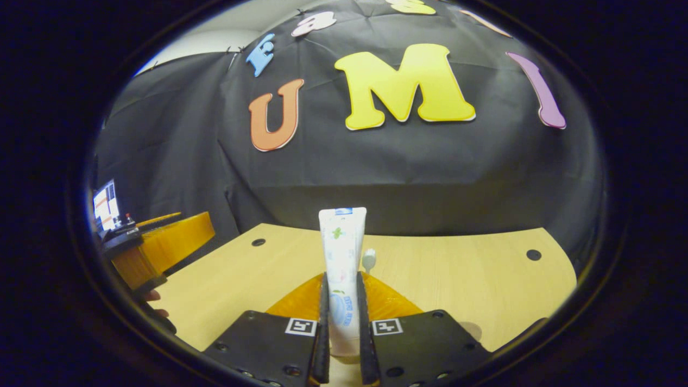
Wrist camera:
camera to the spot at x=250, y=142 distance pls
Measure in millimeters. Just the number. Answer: 615
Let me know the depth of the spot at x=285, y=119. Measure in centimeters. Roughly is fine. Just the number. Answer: 52
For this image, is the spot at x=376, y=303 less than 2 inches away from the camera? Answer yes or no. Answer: no
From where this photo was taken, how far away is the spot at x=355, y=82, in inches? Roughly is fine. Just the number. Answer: 16
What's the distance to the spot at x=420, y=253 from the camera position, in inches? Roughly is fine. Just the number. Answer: 14
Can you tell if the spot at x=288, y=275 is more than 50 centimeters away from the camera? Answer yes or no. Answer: no
